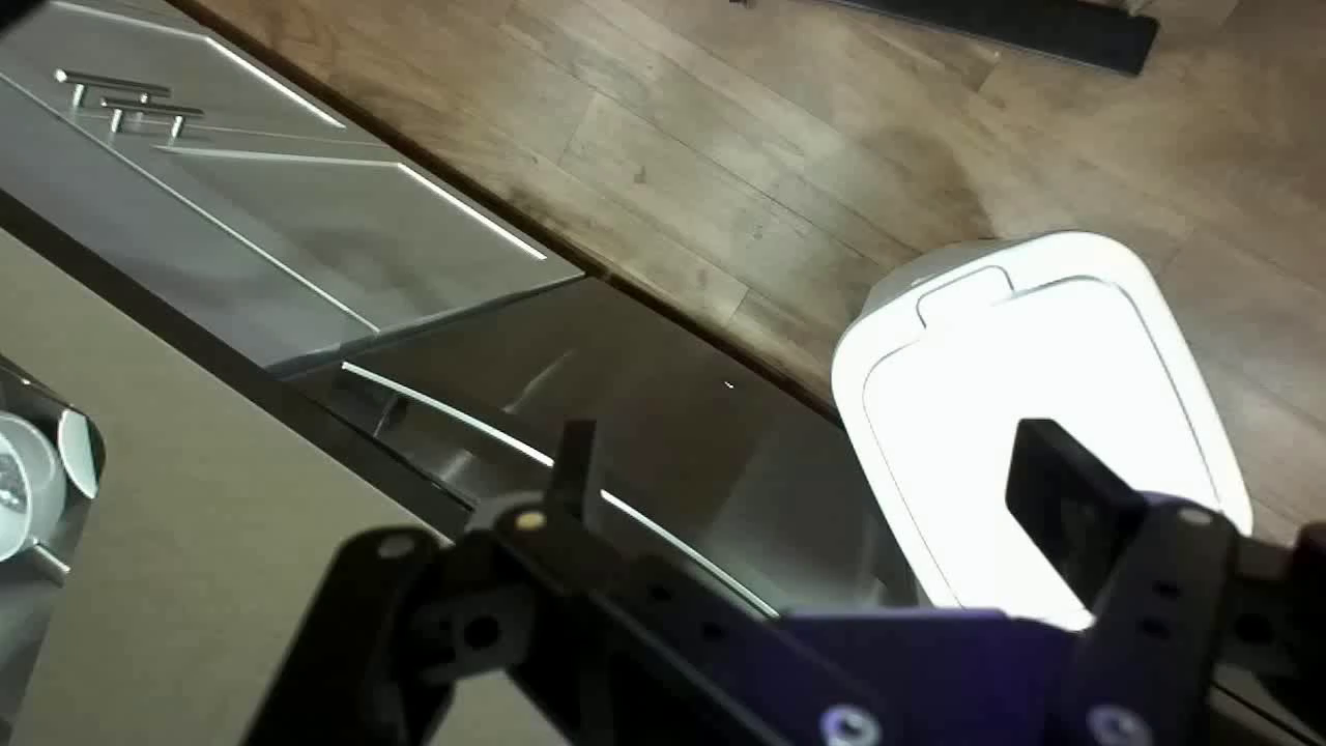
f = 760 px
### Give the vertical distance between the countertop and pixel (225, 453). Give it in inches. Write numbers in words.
Zero inches

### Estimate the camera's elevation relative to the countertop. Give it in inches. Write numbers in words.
Eighteen inches

